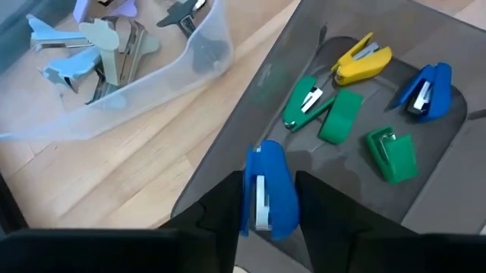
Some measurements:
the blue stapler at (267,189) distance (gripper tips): 1.6 centimetres
